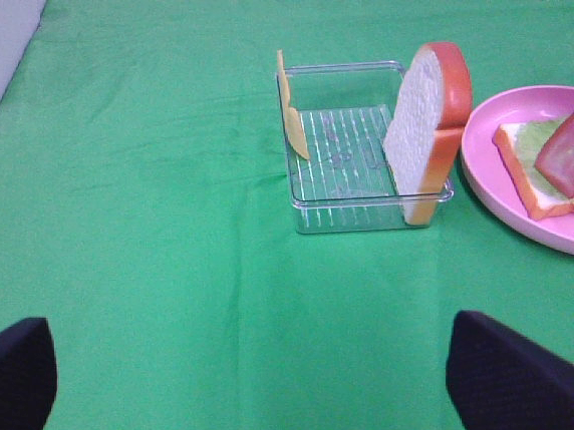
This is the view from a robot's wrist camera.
The axial distance from the jaws to the bread at <519, 142> is 14.3 inches.
Seen from the wrist camera, the crust at <537, 212> is offset from the fingertips by 10.0 inches to the right.
The distance between the lens and the crust at <537, 212> is 17.1 inches.
With respect to the fingers, the bread at <519, 142> is located on the right.
